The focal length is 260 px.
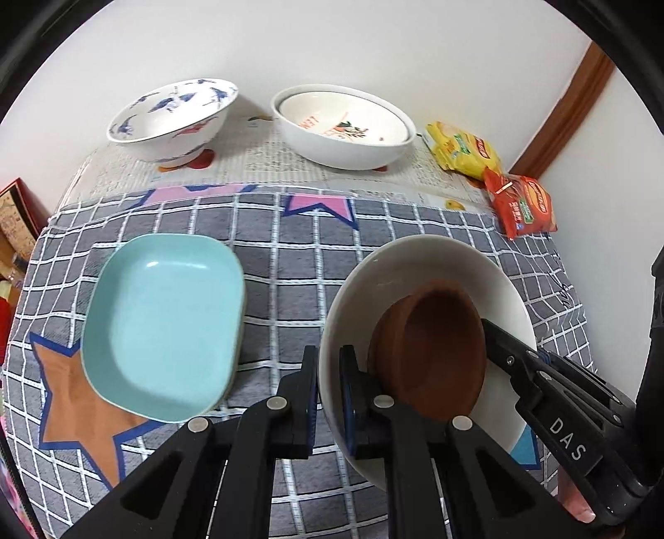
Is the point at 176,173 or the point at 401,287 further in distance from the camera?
the point at 176,173

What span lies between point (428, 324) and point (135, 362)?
0.22 meters

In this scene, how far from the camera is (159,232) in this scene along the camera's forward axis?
20.9 cm

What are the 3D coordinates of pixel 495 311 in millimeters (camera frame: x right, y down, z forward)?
(101, 14, 129)

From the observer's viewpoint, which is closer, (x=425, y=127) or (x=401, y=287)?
(x=401, y=287)

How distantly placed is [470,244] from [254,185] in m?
0.28

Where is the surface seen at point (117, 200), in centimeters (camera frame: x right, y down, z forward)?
(-26.3, -11.0, 22.4)

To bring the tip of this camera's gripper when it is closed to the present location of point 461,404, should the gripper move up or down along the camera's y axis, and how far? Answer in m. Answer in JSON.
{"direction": "down", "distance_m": 0.026}

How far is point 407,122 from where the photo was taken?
0.30m

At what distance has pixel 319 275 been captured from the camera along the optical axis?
9.22 inches

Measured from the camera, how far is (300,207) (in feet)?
0.84

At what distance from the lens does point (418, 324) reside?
12.5 centimetres

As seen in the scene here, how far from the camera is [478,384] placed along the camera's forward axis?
11.3 centimetres

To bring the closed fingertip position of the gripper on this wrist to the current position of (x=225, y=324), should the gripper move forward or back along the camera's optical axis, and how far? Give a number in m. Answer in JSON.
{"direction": "forward", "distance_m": 0.052}

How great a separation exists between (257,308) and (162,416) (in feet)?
0.39

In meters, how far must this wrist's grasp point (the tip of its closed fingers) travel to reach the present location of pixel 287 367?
0.07

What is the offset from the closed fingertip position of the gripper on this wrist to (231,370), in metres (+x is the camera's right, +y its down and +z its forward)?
(-0.061, 0.017, 0.018)

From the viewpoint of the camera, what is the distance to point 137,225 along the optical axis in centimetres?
20.4

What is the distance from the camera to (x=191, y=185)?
0.826ft

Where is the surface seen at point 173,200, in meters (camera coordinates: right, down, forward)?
(-0.165, -0.094, 0.226)

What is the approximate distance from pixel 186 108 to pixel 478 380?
1.536ft

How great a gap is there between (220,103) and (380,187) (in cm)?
26.0

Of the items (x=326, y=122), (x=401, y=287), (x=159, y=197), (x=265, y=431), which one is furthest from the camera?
(x=326, y=122)

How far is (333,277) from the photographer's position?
0.24 metres

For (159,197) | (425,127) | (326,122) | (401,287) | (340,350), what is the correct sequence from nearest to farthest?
(340,350)
(401,287)
(159,197)
(326,122)
(425,127)

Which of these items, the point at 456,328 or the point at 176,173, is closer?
the point at 456,328

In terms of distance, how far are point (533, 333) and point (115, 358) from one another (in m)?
0.30
